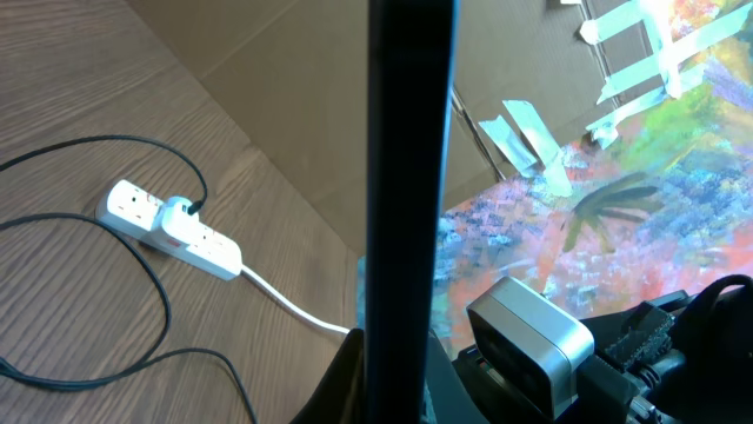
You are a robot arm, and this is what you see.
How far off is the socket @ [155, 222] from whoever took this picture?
48.2 cm
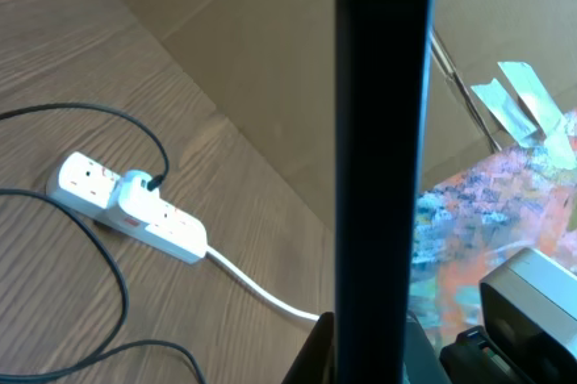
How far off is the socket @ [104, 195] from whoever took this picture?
48.6 cm
